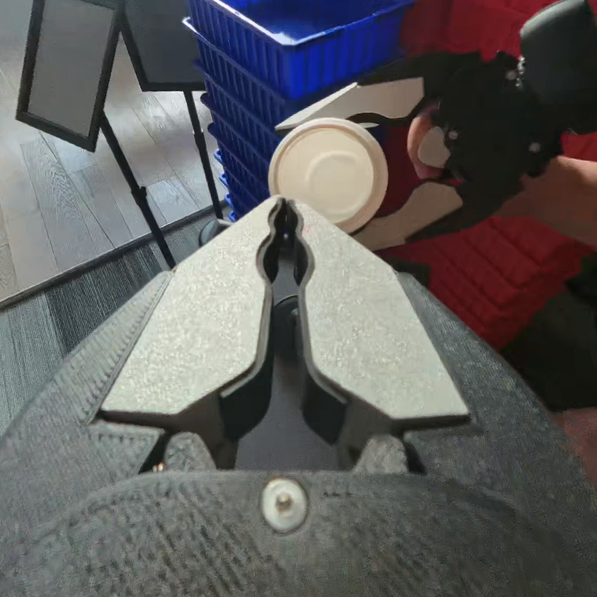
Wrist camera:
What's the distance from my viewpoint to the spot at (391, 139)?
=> approx. 867 millimetres
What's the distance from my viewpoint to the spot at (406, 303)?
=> approx. 89 millimetres
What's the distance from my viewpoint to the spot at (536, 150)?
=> approx. 210 millimetres
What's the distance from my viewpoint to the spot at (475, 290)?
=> approx. 950 millimetres
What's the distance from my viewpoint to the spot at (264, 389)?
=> approx. 78 millimetres
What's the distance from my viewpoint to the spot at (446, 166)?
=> approx. 227 millimetres
